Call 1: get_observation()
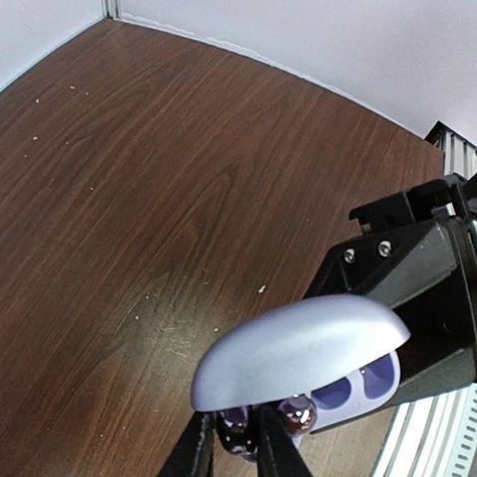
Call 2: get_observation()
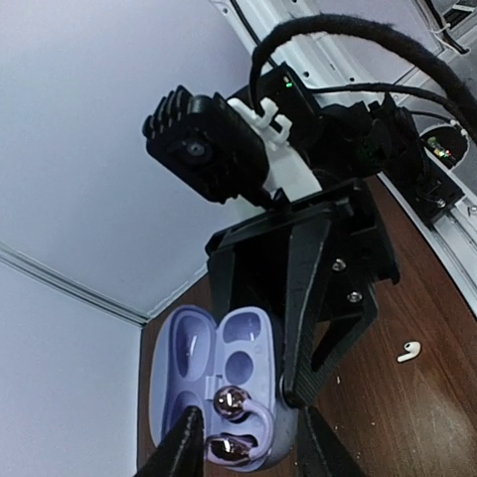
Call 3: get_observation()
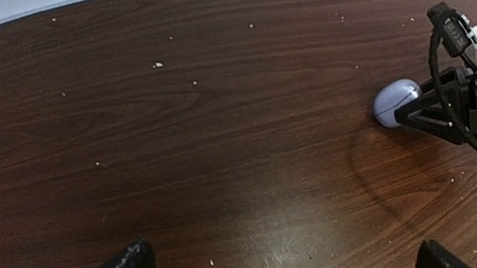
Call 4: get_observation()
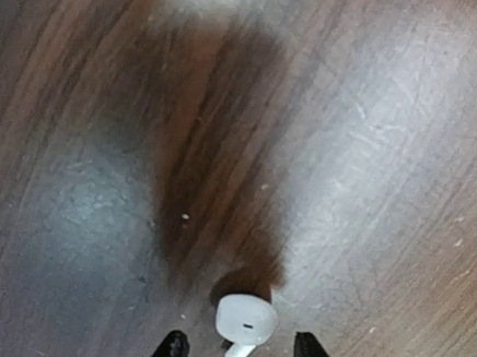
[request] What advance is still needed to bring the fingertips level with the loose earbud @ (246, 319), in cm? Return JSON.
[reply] {"value_cm": 0.8}
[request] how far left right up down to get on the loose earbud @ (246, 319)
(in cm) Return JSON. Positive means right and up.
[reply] {"right_cm": 0.2, "up_cm": 0.4}
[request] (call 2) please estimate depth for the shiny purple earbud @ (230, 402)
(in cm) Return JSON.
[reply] {"value_cm": 10.7}
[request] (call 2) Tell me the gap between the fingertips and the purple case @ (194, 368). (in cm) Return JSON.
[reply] {"value_cm": 3.9}
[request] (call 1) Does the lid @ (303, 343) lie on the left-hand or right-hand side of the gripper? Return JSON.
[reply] {"value": "right"}
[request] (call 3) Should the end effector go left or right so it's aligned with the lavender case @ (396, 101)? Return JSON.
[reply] {"value": "right"}
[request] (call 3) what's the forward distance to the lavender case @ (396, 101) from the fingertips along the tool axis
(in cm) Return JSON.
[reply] {"value_cm": 25.1}
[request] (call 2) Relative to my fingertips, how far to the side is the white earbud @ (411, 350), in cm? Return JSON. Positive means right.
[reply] {"right_cm": 18.2}
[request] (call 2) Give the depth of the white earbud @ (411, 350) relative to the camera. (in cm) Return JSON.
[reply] {"value_cm": 33.5}
